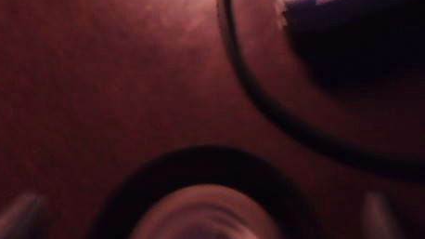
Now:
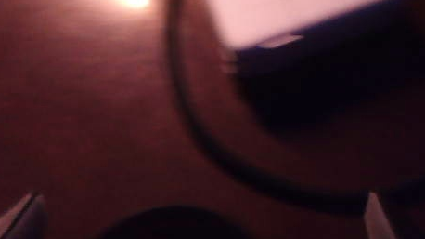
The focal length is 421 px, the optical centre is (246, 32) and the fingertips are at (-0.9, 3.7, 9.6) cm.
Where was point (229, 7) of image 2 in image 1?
out of view
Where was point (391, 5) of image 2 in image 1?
out of view
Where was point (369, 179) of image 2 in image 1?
out of view
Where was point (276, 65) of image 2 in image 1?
[333, 21]
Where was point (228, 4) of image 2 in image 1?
out of view
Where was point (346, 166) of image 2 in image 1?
[404, 130]
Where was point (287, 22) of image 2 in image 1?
out of view
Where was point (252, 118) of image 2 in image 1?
[305, 74]
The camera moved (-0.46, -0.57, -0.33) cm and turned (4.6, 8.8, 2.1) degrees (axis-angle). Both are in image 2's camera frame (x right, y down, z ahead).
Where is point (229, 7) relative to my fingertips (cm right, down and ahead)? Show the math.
In image 1: out of view, so can't triangulate
Depth ≈ 16.5 cm
Right of the camera = (x - centre x) * depth / focal length = (229 - 246) * 16.5 / 421 = -0.7 cm
Down from the camera = (y - centre y) * depth / focal length = (7 - 32) * 16.5 / 421 = -1.0 cm
Offset = (right, down, depth) - fingertips = (-0.7, -1.0, 16.5) - (-0.9, 3.7, 9.6) = (0.2, -4.7, 6.9) cm
Would the fingertips close on that exact spot? no
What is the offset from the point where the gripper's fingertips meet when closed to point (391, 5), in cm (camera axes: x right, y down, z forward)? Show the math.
In image 1: out of view, so can't triangulate
Depth ≈ 17.1 cm
Right of the camera = (x - centre x) * depth / focal length = (391 - 246) * 17.1 / 421 = 5.9 cm
Down from the camera = (y - centre y) * depth / focal length = (5 - 32) * 17.1 / 421 = -1.1 cm
Offset = (right, down, depth) - fingertips = (5.9, -1.1, 17.1) - (-0.9, 3.7, 9.6) = (6.8, -4.8, 7.5) cm
Would the fingertips close on that exact spot? no
